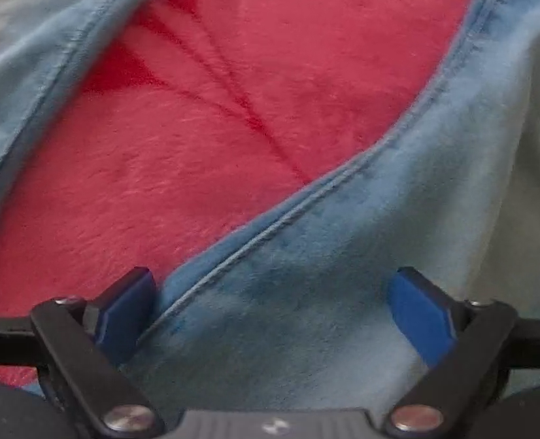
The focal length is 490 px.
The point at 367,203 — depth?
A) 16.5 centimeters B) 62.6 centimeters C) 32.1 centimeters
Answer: A
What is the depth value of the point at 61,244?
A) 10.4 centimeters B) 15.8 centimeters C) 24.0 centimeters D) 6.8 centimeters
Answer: B
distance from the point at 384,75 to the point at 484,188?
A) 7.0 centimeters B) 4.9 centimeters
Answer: A
